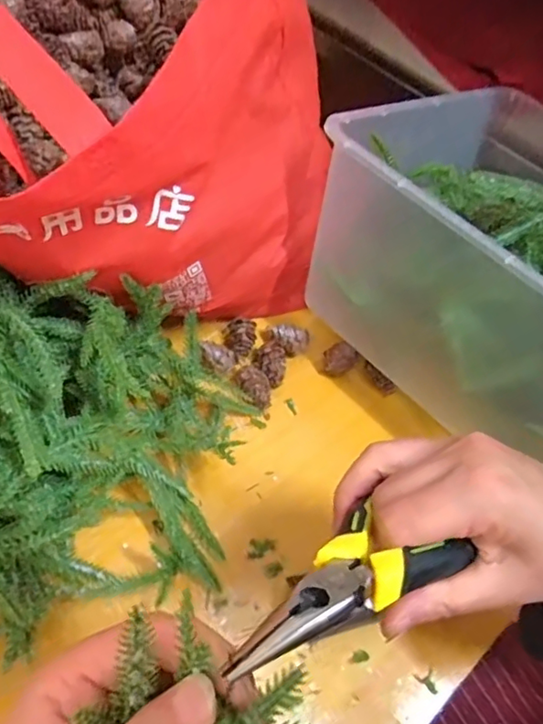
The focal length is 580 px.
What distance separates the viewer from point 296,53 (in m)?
0.399

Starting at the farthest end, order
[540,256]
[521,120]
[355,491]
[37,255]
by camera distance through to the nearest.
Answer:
[521,120]
[540,256]
[37,255]
[355,491]

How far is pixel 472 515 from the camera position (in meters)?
0.223

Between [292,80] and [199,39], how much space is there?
121 mm

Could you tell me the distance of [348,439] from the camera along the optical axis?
0.437 metres

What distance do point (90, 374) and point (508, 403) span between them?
27.5 centimetres

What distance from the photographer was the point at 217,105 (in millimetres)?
323

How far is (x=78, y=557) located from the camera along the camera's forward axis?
382 millimetres

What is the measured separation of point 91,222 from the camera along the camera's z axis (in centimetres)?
32.0

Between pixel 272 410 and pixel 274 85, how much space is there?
0.230 metres

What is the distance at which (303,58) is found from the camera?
1.357ft

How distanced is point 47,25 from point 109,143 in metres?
0.220

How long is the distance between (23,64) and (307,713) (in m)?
0.383

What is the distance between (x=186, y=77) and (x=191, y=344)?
0.193m

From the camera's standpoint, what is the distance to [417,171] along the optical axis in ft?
1.524

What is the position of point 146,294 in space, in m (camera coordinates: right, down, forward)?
(-0.078, -0.042, 0.365)

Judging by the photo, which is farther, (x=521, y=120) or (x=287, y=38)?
(x=521, y=120)

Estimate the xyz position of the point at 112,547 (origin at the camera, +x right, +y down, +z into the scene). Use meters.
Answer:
(-0.107, 0.124, 0.391)

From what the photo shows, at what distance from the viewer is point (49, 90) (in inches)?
10.47

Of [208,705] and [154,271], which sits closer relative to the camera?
[208,705]

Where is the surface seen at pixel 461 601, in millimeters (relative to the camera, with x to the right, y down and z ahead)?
(74, 94, 228)

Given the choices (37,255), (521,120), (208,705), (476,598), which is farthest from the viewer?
(521,120)
